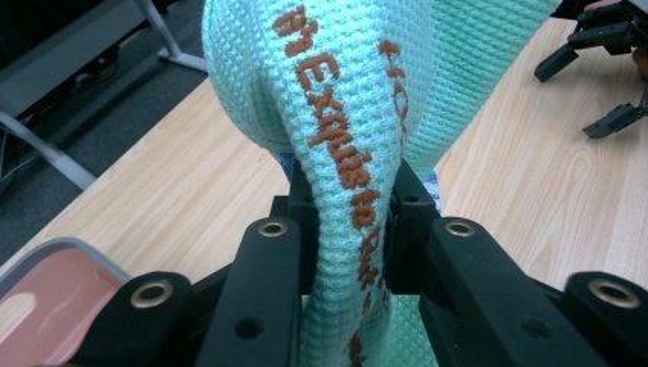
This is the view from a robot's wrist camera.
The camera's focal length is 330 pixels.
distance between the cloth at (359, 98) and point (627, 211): 330mm
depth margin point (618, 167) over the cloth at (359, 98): 232mm
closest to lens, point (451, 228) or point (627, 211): point (451, 228)
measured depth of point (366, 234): 78mm
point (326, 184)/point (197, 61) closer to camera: point (326, 184)
